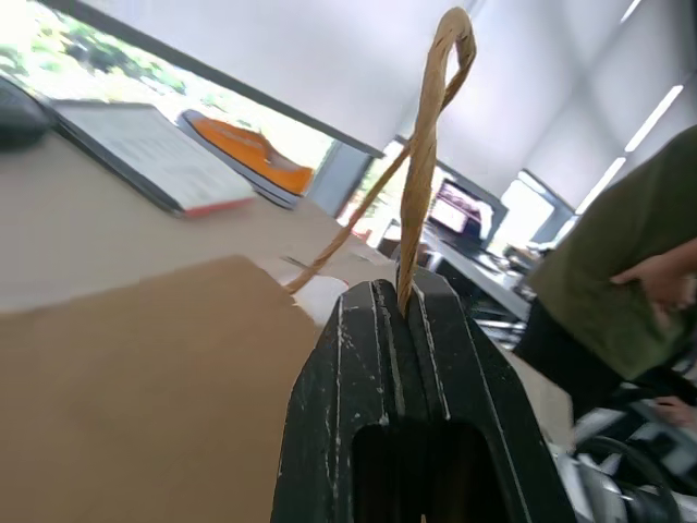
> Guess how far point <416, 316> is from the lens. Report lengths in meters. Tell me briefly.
0.071 m or so.
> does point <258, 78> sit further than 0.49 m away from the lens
yes
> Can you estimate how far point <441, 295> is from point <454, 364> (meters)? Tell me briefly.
Close to 0.016 m.
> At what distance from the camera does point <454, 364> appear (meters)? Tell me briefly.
Looks like 0.063 m.
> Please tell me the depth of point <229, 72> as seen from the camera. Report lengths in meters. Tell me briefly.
Roughly 0.934 m.
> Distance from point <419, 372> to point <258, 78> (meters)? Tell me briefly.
About 1.072 m, straight-line.
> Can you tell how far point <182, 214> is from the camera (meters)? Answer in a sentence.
It's about 0.479 m away.
